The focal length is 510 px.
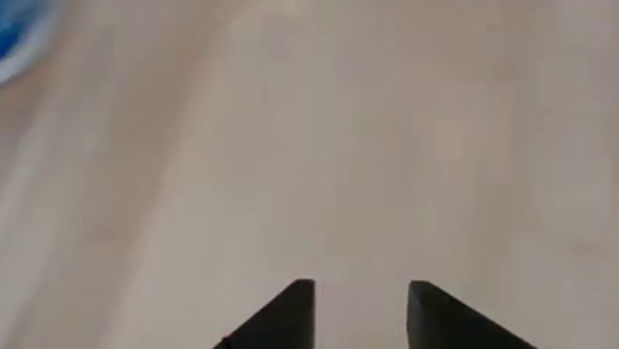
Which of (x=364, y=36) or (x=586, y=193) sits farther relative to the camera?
(x=364, y=36)

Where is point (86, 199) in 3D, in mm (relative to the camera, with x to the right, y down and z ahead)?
(-127, 15, 289)

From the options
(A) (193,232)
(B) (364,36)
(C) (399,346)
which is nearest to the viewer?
(C) (399,346)

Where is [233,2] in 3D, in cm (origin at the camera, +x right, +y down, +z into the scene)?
(-4.8, -11.0, 33.5)

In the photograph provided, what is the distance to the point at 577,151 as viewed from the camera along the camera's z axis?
269mm

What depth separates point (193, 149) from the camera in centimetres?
29.5

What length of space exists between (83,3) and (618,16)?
1.097 ft

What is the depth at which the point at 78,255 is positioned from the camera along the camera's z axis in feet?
0.904

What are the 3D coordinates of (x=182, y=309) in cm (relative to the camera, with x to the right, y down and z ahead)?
(-6.6, 7.0, 25.8)

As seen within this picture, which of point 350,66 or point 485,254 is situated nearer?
point 485,254

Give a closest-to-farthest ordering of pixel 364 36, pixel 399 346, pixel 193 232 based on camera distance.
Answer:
1. pixel 399 346
2. pixel 193 232
3. pixel 364 36

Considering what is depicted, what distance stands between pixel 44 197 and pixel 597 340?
0.994 feet

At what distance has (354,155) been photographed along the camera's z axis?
0.283 metres

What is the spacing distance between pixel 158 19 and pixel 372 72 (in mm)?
144

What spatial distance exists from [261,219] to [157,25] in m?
0.151

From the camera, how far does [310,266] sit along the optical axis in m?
0.260

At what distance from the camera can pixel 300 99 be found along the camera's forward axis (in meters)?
0.301

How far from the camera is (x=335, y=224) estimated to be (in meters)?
0.268

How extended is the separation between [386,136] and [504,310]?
0.110 meters

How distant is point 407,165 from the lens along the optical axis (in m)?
0.276

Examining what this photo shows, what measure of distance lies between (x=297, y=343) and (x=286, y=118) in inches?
9.01

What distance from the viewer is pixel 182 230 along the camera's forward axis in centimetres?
27.5

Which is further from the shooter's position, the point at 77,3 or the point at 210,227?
the point at 77,3
